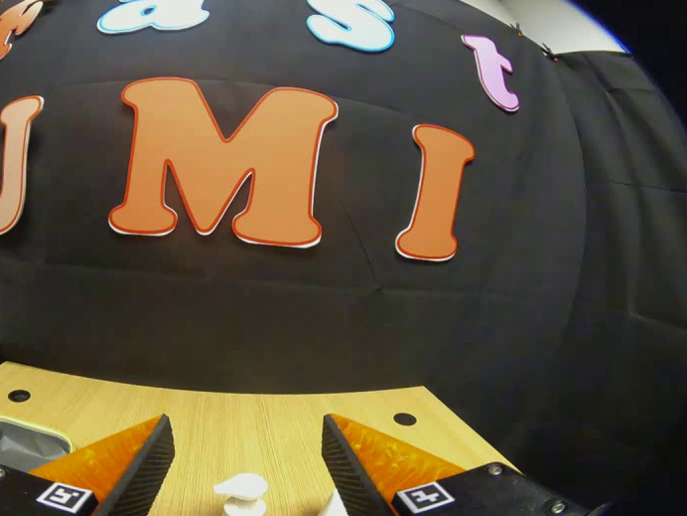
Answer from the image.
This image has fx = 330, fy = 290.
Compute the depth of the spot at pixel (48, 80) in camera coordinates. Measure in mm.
Roughly 307 millimeters.
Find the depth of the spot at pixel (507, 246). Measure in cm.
The depth is 74.3 centimeters.
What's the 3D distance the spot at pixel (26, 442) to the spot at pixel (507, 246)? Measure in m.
Close to 1.095 meters.
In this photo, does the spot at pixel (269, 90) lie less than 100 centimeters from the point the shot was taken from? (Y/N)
Y
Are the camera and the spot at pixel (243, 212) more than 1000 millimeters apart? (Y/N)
N
